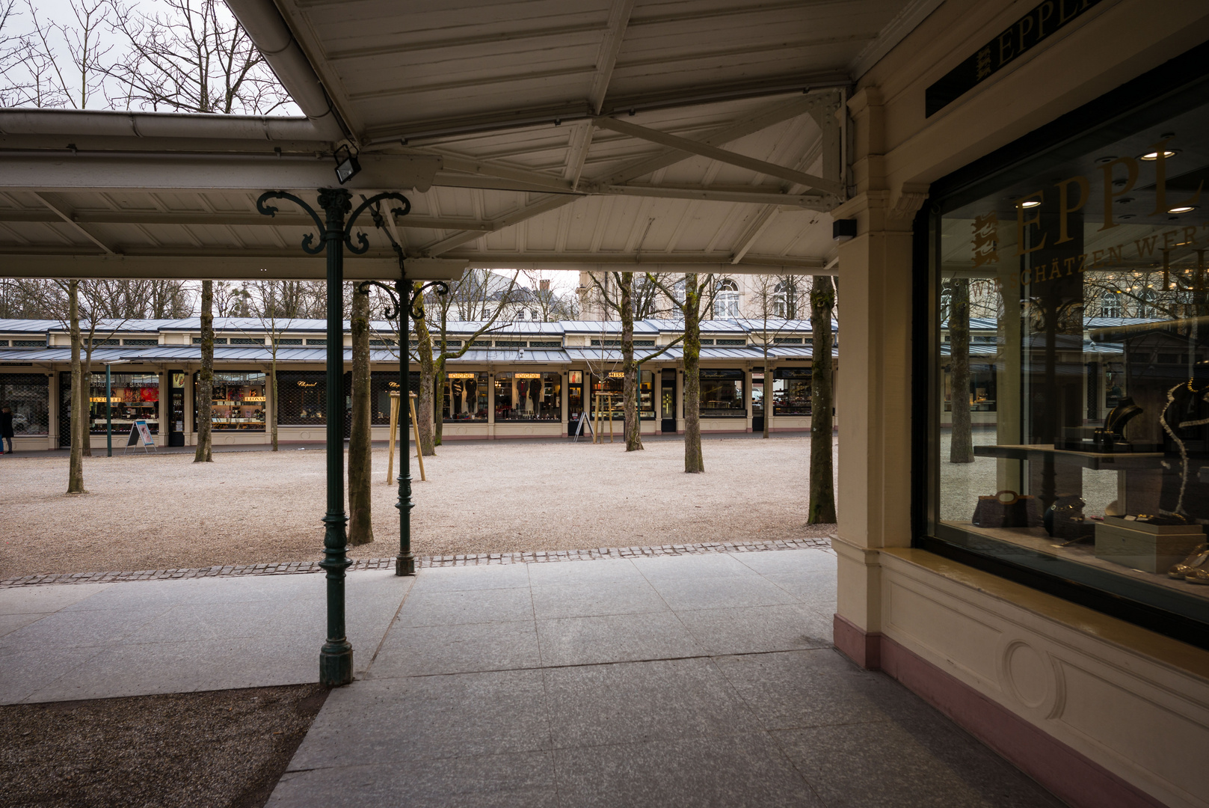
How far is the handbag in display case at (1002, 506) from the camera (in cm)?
334.6
